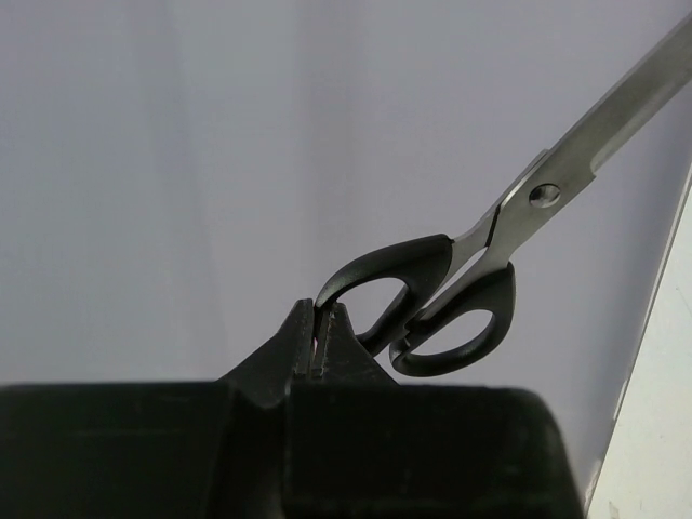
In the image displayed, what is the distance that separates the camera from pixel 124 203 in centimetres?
51.6

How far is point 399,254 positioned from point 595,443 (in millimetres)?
576

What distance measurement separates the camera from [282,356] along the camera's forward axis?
93 mm

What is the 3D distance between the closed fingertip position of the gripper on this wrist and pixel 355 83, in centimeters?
34.2

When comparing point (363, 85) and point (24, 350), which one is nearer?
point (363, 85)

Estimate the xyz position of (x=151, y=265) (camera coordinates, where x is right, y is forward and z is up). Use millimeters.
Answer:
(-241, 547, -2)

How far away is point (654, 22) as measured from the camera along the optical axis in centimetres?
37.1

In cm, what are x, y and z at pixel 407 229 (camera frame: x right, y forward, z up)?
(7.8, 48.2, 3.8)

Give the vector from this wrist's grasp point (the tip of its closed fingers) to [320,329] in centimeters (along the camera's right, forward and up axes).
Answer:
(0.1, -3.5, -0.1)

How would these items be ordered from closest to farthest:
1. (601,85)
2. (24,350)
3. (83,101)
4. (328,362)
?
(328,362)
(601,85)
(83,101)
(24,350)

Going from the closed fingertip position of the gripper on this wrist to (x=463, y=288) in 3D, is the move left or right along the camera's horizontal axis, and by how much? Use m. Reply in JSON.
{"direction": "right", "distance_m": 0.044}

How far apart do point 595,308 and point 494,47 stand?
311mm

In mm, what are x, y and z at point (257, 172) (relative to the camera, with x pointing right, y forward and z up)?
(-90, 478, 103)

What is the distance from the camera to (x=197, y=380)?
61.1 cm

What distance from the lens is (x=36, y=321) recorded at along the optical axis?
61.0 cm

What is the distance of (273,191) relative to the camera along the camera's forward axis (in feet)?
1.59

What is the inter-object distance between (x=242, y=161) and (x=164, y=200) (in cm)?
11.3

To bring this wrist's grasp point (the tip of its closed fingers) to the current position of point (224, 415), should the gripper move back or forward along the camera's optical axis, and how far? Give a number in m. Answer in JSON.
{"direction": "back", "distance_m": 0.111}

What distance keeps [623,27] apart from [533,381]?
397 millimetres

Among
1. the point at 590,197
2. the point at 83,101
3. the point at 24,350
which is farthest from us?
the point at 24,350

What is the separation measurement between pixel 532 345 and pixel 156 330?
49.7 cm

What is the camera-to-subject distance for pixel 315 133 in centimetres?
45.3

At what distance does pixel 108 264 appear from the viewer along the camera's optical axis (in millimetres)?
556

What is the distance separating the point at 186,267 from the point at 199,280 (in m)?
0.02

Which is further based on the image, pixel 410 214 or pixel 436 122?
pixel 410 214

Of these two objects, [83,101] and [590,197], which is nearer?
[590,197]

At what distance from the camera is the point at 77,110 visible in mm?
476
